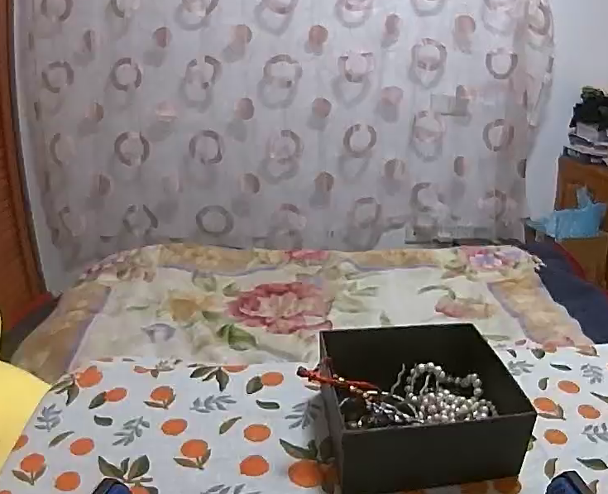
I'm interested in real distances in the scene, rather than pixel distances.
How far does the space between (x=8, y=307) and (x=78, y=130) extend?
118.0 centimetres

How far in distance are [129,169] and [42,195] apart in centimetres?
44.2

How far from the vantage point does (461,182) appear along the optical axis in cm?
219.6

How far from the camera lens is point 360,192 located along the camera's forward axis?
2220 mm

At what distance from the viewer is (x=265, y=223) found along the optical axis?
2.23m

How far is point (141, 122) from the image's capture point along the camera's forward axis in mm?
2055

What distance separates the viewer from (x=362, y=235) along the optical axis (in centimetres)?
227.9

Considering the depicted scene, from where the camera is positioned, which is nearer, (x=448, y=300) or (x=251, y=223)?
(x=448, y=300)

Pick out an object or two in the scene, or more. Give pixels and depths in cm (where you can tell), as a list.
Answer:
- pearl necklace [445, 398]
- floral bed [308, 291]: 130.1 cm
- red cord [342, 382]
- black open box [438, 449]: 28.6 cm

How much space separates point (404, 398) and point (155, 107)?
77.05 inches

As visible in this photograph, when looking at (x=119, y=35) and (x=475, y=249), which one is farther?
(x=119, y=35)

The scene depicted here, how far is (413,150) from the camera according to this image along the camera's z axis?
216.8 centimetres

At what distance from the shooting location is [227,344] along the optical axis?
1040 mm

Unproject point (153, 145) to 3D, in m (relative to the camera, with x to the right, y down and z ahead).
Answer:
(-0.639, -0.448, 2.087)

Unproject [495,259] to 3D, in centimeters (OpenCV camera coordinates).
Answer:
(58.0, 2.6, 148.0)

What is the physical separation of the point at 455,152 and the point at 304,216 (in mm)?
725

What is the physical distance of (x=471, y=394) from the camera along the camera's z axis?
1.278ft
